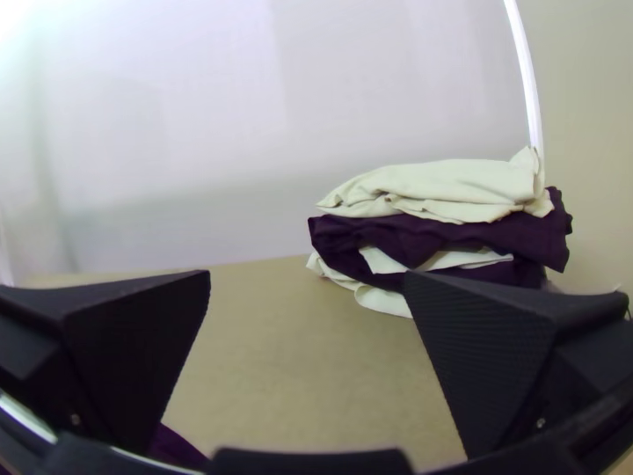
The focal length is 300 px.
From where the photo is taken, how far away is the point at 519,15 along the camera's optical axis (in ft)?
1.514

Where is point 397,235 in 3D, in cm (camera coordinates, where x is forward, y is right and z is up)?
(31.6, 8.7, 0.1)

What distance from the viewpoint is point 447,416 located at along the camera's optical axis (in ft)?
0.623

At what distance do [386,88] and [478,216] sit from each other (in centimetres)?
42.1

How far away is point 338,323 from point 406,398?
141mm

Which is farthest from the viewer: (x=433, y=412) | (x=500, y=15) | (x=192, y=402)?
(x=500, y=15)

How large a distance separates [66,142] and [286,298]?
0.757 m

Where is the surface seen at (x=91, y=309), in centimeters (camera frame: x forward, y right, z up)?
(4.8, -4.5, -1.6)

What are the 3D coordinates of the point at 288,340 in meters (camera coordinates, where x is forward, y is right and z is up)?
(0.329, -0.031, -0.118)

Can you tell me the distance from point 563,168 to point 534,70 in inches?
10.39

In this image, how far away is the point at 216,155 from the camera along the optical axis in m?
0.615

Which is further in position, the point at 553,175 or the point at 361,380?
the point at 553,175

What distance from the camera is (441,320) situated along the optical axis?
8.1 cm

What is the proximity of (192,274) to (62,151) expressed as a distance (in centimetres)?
88.6

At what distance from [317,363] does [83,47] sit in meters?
0.919

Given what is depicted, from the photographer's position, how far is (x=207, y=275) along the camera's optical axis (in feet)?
0.331

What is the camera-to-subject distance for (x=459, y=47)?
0.524m

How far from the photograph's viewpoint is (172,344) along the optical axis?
76mm

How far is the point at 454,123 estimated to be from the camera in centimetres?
58.3

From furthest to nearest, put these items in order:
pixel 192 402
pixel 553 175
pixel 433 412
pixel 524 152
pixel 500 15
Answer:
pixel 553 175 → pixel 500 15 → pixel 524 152 → pixel 192 402 → pixel 433 412

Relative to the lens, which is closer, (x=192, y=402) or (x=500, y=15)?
(x=192, y=402)

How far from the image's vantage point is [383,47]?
1.755ft

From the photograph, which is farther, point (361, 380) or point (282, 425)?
point (361, 380)
